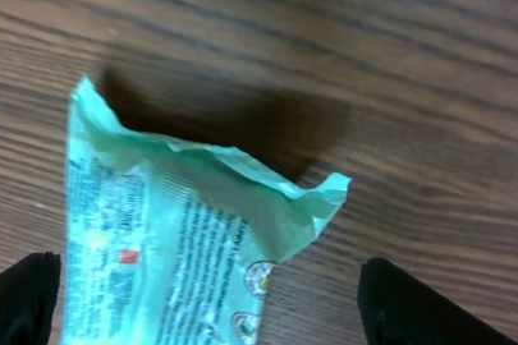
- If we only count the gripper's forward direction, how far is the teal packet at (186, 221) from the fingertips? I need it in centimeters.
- 2.1 cm
